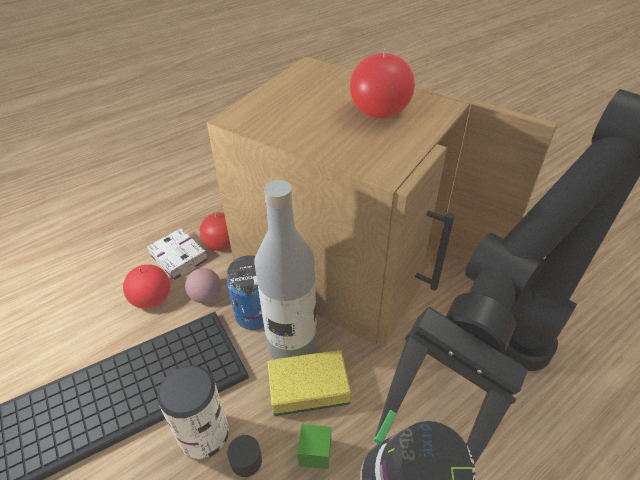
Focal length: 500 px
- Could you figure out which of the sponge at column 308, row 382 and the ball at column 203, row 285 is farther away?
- The ball.
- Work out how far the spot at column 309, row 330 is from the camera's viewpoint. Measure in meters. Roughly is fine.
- 0.69 m.
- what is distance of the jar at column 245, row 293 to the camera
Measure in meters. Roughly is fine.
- 0.71 m.
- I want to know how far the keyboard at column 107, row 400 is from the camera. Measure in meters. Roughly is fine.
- 0.68 m.
